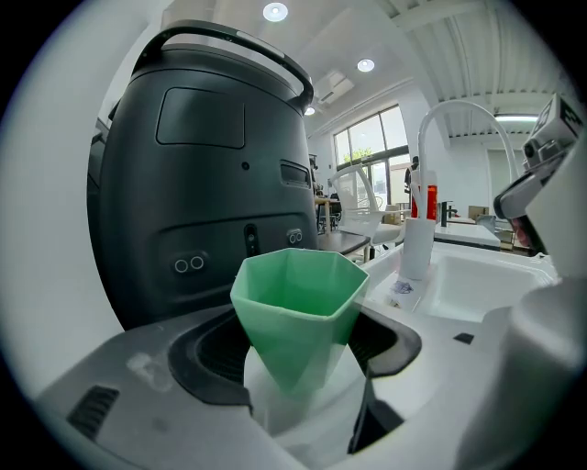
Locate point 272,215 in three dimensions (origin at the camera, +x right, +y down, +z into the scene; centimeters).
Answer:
(-4.8, -4.1, 28.7)

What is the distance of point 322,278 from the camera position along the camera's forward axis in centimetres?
10.8

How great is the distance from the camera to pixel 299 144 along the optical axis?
348 millimetres

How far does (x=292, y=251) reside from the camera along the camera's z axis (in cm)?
11.0

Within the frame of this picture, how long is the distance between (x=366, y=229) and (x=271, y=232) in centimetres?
79.9

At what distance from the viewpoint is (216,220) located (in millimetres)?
210

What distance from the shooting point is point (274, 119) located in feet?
0.890

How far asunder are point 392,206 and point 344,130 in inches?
163.96

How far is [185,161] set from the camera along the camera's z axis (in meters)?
0.167

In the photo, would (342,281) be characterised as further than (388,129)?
No

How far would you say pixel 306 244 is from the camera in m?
0.373

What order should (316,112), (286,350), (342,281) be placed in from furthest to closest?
(316,112)
(342,281)
(286,350)

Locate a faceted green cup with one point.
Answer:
(298,317)

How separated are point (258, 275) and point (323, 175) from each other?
7048 mm

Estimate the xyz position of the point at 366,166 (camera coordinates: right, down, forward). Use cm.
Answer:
(290.3, -279.7, 500.7)

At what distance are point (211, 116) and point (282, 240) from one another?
11.22 inches

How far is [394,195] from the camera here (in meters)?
4.332

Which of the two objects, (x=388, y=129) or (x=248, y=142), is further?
(x=388, y=129)
